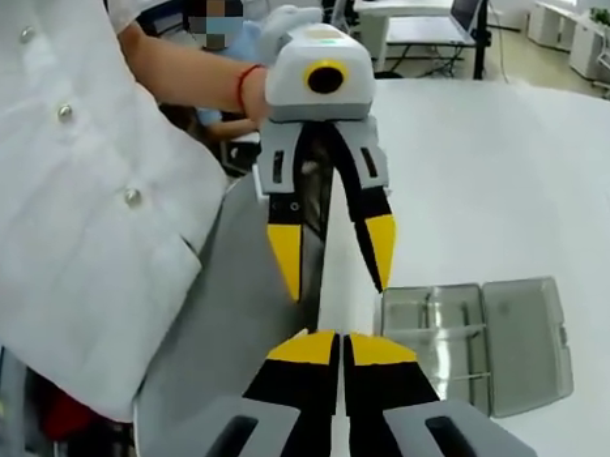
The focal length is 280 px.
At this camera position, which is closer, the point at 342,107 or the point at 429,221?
the point at 342,107

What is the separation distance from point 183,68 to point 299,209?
24.7 cm

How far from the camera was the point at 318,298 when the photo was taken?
37.3cm

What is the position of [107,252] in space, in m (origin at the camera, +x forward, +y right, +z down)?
(0.155, -0.137, 0.019)

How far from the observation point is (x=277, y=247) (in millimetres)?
175

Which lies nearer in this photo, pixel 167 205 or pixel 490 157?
pixel 167 205

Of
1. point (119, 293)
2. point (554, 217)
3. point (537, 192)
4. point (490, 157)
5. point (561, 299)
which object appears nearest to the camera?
point (119, 293)

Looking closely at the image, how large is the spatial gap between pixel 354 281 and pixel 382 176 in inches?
7.97

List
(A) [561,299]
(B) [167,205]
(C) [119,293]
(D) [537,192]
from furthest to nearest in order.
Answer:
(D) [537,192]
(A) [561,299]
(B) [167,205]
(C) [119,293]

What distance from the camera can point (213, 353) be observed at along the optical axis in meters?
0.24

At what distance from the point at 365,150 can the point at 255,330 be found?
0.21 metres

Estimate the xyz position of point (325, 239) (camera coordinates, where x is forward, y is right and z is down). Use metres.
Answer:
(0.408, 0.031, 0.016)

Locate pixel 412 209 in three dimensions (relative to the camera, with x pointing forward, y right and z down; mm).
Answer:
(397, 162, -28)

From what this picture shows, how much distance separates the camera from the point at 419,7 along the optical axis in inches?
53.83

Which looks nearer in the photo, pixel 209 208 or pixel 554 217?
pixel 209 208

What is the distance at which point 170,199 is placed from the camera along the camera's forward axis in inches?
8.29

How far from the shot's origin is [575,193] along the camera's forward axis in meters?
0.32

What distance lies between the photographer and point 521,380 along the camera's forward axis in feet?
0.65

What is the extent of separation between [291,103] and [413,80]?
0.64m

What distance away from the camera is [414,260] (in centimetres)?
34.9

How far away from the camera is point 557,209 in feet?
1.04

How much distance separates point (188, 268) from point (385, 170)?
174 mm

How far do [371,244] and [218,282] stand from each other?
0.561ft
